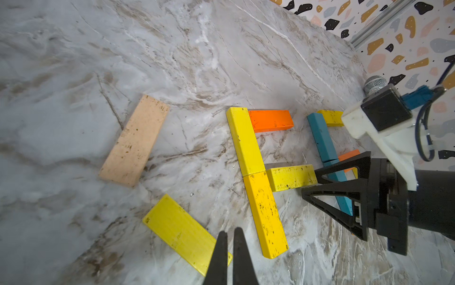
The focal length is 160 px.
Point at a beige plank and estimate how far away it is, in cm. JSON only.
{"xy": [124, 165], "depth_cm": 14.1}
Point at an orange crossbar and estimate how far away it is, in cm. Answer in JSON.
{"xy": [267, 120], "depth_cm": 24.5}
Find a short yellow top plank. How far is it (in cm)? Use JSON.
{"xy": [171, 223], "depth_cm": 14.6}
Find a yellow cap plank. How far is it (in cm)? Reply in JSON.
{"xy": [289, 177], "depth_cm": 22.6}
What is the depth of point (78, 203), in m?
0.130
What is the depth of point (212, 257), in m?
0.074
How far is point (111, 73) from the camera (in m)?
0.174
